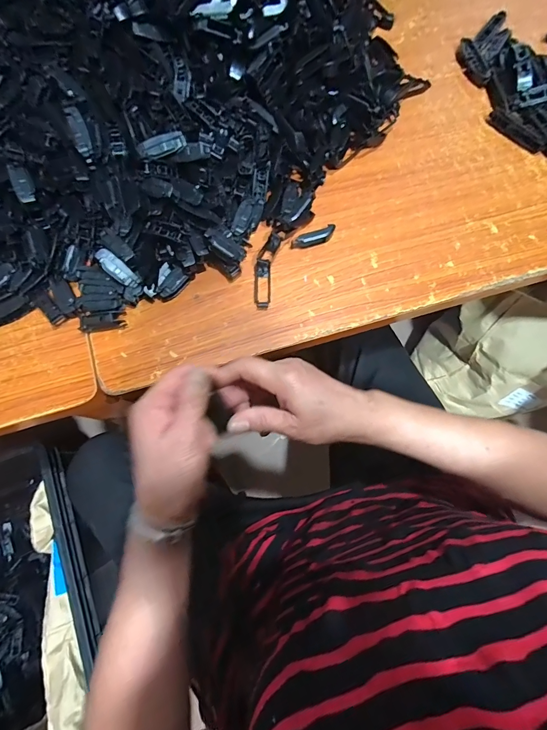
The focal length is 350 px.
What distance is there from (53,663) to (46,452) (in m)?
0.33

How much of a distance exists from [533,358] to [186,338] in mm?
701

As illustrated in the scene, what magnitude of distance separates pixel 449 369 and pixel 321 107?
0.65 metres

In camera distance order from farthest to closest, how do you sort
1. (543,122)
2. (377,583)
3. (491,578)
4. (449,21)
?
(449,21), (543,122), (377,583), (491,578)

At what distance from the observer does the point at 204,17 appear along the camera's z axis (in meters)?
0.39

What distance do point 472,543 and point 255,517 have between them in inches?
10.60

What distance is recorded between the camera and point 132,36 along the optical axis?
1.306ft

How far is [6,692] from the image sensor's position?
729 millimetres

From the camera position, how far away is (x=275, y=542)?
425 millimetres

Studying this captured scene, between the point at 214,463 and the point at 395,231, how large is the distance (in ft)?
2.19

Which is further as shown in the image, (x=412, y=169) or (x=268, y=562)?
(x=412, y=169)

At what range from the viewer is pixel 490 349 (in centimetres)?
73.9

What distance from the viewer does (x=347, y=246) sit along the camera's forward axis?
1.378ft

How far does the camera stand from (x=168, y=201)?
0.38m

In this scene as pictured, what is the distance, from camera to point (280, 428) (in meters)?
0.30

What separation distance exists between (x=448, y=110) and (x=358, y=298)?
1.020ft

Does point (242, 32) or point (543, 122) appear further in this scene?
point (543, 122)

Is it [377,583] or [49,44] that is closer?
[377,583]

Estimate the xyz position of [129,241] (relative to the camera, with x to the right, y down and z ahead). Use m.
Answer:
(-0.152, -0.130, 0.369)

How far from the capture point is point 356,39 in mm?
475

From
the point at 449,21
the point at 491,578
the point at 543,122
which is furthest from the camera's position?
the point at 449,21

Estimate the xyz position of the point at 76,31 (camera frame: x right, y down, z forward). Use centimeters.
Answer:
(-21.5, -36.3, 38.2)

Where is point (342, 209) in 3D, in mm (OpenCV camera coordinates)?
(85, -192, 433)
